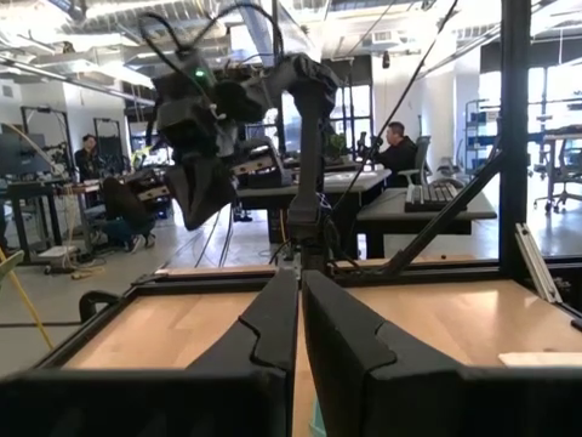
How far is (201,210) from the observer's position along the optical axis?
409mm

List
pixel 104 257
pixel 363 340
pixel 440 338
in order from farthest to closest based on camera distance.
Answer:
pixel 104 257 > pixel 440 338 > pixel 363 340

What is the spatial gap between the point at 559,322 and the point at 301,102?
21.14 inches

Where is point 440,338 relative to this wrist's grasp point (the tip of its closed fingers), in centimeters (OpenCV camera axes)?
(20.1, 14.3, 43.7)

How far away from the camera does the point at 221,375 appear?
0.115ft

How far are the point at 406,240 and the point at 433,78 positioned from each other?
4.364 m

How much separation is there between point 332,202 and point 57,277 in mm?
3682

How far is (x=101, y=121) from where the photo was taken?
4973 mm

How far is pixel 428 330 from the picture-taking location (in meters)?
0.568

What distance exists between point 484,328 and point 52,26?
4.894 metres

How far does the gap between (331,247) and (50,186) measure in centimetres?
417.4

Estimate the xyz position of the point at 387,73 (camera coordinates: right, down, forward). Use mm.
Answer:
(1204, -1826, 5038)

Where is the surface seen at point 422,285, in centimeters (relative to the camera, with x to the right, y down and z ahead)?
(24.2, 12.5, 74.1)

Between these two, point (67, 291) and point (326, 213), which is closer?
point (326, 213)

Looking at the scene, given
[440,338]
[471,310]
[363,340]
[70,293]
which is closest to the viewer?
[363,340]

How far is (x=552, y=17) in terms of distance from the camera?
4783 mm

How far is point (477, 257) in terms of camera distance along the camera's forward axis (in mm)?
831

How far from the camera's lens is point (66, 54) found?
186.29 inches

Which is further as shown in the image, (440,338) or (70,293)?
(70,293)

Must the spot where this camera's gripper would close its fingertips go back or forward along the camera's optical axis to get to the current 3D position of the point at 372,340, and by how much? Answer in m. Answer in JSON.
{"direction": "back", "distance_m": 0.042}

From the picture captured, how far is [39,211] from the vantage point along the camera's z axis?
420.3cm

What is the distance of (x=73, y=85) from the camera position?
503.0 centimetres

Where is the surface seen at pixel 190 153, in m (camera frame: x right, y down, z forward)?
(-0.113, -0.073, 0.435)

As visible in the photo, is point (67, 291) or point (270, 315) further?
point (67, 291)

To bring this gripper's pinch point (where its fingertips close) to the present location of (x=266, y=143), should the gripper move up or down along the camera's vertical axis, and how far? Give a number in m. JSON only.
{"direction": "up", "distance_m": 0.101}

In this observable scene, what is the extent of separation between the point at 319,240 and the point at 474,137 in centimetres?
466.9

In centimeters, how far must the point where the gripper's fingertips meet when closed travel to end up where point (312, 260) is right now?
66.5
